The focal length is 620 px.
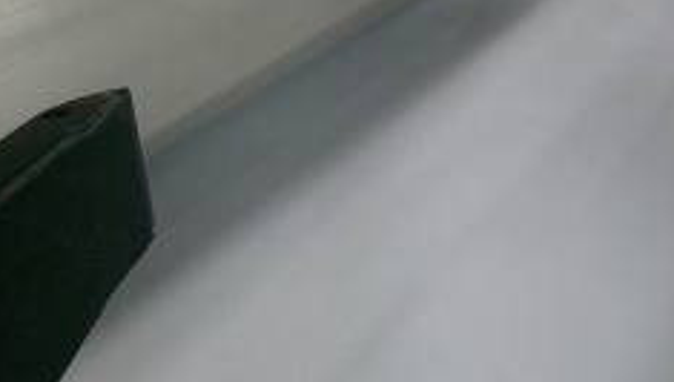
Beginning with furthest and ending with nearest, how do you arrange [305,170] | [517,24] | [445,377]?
[517,24] > [305,170] > [445,377]

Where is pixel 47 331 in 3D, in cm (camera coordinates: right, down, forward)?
(-3.2, 1.6, 7.5)

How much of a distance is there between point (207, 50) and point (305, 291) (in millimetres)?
106

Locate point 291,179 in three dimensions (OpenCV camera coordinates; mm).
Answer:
(-17, -5, 236)

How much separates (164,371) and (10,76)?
122 mm

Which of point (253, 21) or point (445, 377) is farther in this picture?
point (253, 21)

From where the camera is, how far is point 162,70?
241 millimetres

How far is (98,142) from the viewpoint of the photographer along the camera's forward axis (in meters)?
0.084

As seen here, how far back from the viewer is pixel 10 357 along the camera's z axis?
0.069 m

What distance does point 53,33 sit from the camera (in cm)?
24.5

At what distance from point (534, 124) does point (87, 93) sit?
0.182 m

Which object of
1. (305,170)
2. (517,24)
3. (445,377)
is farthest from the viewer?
(517,24)

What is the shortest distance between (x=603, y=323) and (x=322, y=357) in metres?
0.100

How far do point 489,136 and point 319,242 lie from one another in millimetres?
91

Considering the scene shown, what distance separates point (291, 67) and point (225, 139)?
0.042m

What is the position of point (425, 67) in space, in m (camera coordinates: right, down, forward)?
(0.041, -0.057, 0.281)

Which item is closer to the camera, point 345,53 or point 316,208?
point 316,208

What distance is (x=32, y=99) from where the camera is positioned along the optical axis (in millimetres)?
226

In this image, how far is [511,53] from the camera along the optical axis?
11.64 inches

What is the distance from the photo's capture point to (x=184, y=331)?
199 mm

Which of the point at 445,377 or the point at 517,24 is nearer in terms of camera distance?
the point at 445,377

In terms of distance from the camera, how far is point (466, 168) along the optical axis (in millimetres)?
250

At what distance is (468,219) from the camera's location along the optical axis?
23.6 cm
